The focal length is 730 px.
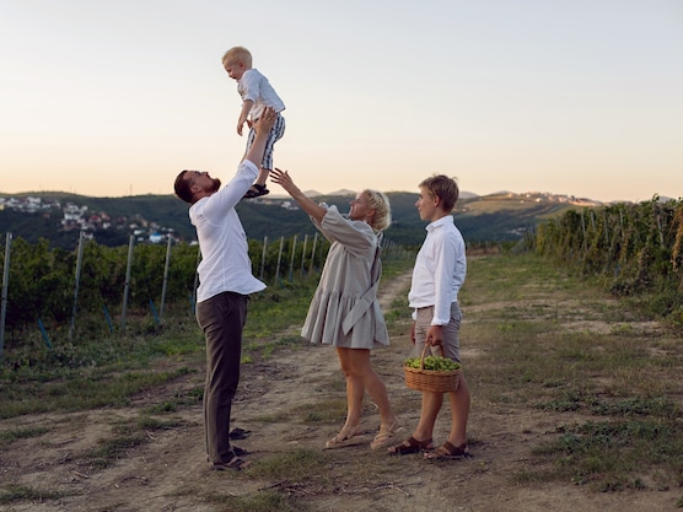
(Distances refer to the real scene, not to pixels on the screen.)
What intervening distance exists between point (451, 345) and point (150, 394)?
337 cm

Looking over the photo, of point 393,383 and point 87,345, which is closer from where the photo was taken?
point 393,383

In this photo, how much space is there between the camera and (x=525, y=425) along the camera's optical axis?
4703 mm

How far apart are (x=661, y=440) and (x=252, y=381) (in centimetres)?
390

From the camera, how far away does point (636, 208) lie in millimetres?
16779

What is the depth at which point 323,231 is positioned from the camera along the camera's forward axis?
423 centimetres

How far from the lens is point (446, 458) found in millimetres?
4041

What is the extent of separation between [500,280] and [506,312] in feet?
28.8

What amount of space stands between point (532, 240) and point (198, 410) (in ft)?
136

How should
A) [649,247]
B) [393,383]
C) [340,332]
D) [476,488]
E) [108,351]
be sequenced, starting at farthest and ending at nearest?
[649,247] > [108,351] > [393,383] > [340,332] > [476,488]

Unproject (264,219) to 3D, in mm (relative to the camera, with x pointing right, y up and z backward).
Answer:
(-6882, 3301, -64864)

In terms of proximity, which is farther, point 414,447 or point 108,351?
point 108,351

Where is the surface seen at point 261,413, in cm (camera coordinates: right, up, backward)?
(-62, -121, -555)

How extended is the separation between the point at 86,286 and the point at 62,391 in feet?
16.1

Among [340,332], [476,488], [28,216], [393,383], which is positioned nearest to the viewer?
[476,488]

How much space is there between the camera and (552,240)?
97.0 ft

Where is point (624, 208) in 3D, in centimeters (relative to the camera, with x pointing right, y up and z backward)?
(698, 118, -1806)

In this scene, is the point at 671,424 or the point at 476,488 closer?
the point at 476,488

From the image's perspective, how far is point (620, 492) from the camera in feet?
11.2

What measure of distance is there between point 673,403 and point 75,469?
392cm

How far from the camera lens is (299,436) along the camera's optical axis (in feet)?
15.5

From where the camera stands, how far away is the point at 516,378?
20.3 ft

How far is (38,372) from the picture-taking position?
753 centimetres
